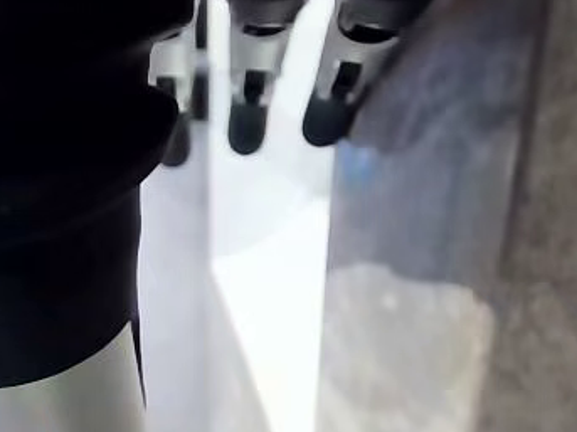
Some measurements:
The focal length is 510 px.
Query: Checking: how far is pixel (525, 227) from my camera right now?
A) 0.147 m B) 0.092 m
Result: B)
Query: Pixel (78, 358) — depth?
A) 0.036 m B) 0.067 m
Result: B)
Query: From where the camera sits, does pixel (46, 385) lie nearer than pixel (552, 163)?
A) No B) Yes
Result: B)
Query: Next, the distance between pixel (46, 385) and pixel (470, 158).
A) 0.137 m B) 0.048 m C) 0.233 m D) 0.081 m
Result: D)
Query: So how far away from us is pixel (428, 414) in this picture?
A) 0.116 m B) 0.247 m
Result: A)
Query: Can you tell how far pixel (470, 158) is from the camera?
A) 0.069 m B) 0.034 m C) 0.049 m D) 0.098 m
Result: D)
Query: From the camera, how far is pixel (465, 412)?
A) 0.104 m B) 0.050 m
Result: A)
